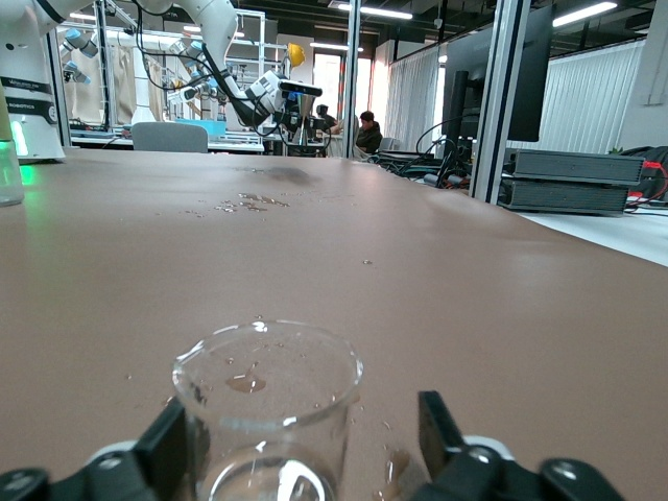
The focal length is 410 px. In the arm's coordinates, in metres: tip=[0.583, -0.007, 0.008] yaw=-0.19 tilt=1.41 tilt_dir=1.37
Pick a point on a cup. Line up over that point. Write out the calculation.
Cup: pixel (267, 390)
Where the gripper would land: (308, 423)
Offset right in the image: about -0.022 m
Offset up in the image: about 0.027 m
Image right, in the arm's axes = (cos(yaw), sin(yaw)) = (cos(-0.19), sin(-0.19)) = (0.982, -0.189)
Image up, in the arm's axes = (-sin(yaw), cos(yaw)) = (0.189, 0.982)
Move = offset right * image right + offset up * image up = -0.022 * (0.982, -0.189) + 0.027 * (0.189, 0.982) = (-0.017, 0.031) m
Goal = tip + move = (0.583, -0.007) + (-0.017, 0.031) = (0.566, 0.024) m
Length of the move = sqrt((-0.017)^2 + 0.031^2) = 0.035 m
Already lined up (within 0.02 m)? 0.035 >= 0.02, so no
